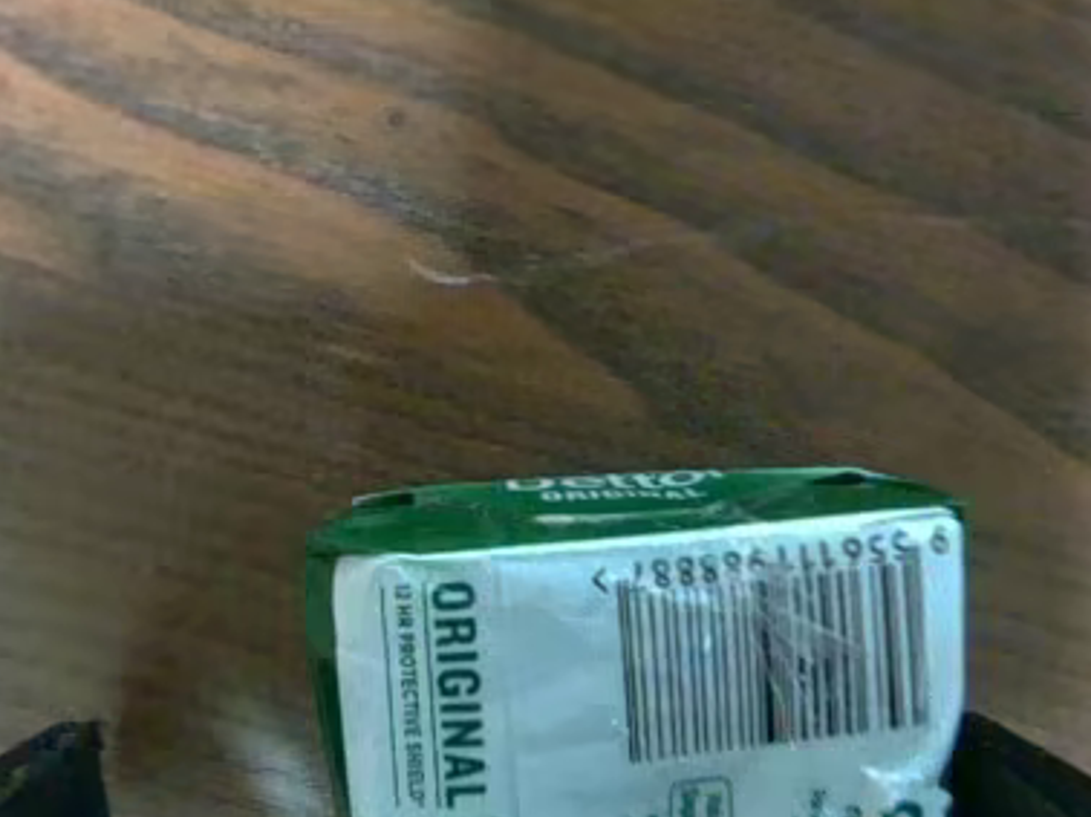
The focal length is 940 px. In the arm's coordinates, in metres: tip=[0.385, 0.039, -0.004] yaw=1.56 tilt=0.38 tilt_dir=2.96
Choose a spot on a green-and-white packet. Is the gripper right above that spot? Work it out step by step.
Green-and-white packet: pixel (650, 702)
Where the gripper would land: (488, 772)
Offset right in the picture ≈ 0.012 m
Offset up in the picture ≈ 0.016 m
Picture right, in the arm's axes = (cos(yaw), sin(yaw)) = (cos(1.56), sin(1.56)) = (0.011, 1.000)
Picture up, in the arm's axes = (-sin(yaw), cos(yaw)) = (-1.000, 0.011)
Move = offset right × picture right + offset up × picture up = 0.012 × (0.011, 1.000) + 0.016 × (-1.000, 0.011) = (-0.016, 0.012) m
New position = tip + move = (0.385, 0.039) + (-0.016, 0.012) = (0.369, 0.051) m
Distance to move = √((-0.016)² + 0.012²) = 0.02000 m
Lined up (within 0.02 m)? 0.02000 ≥ 0.02, so no
